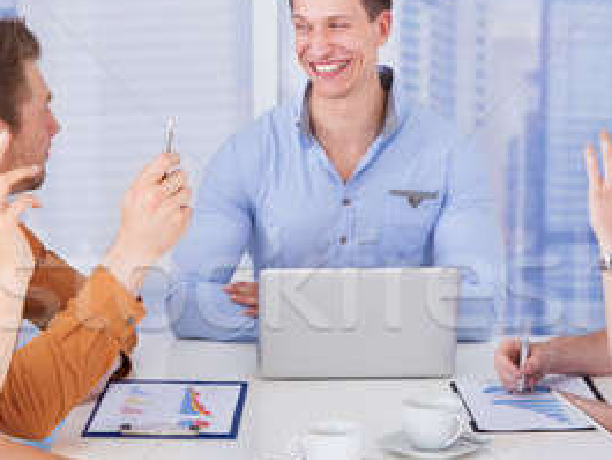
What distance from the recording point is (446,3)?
320 centimetres

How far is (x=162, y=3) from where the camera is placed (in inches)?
127

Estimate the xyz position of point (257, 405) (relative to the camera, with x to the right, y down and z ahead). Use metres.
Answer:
(-0.07, 0.24, 1.69)

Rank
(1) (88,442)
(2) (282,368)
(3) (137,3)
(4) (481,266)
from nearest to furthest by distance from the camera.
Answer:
(1) (88,442) < (2) (282,368) < (4) (481,266) < (3) (137,3)

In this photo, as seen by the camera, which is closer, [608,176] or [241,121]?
[608,176]

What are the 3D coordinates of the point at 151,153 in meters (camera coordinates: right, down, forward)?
(-0.41, -0.20, 3.28)

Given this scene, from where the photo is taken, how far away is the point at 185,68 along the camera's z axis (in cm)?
325

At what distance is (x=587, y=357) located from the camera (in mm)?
1818

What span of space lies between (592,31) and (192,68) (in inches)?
40.9

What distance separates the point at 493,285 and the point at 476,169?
1.21 ft

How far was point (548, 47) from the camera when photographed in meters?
3.20

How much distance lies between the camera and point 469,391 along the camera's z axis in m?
1.73

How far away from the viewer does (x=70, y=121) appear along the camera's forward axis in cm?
326

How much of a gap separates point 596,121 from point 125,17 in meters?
1.25

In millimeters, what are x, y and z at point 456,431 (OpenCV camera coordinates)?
(177, 237, 1449)

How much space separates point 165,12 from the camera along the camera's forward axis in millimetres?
3230

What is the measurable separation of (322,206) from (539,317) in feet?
3.29

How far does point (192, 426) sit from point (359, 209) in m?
1.04

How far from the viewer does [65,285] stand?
6.97ft

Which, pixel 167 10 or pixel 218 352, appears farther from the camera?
pixel 167 10

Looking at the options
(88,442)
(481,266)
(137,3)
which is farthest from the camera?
(137,3)

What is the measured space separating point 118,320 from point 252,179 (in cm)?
95

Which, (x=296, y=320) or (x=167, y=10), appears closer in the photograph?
(x=296, y=320)
